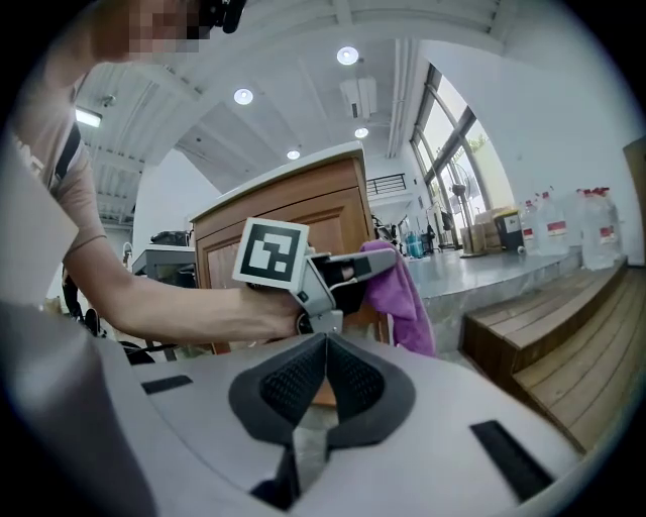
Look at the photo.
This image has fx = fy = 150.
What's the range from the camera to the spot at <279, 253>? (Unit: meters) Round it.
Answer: 0.14 meters
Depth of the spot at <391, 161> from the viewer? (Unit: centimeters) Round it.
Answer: 593 centimeters
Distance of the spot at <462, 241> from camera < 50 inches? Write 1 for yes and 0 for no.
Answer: 0
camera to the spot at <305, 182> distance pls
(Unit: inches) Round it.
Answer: 13 inches
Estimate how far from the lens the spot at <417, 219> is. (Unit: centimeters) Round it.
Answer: 558 centimeters
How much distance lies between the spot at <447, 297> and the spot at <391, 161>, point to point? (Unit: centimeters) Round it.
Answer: 753 centimeters
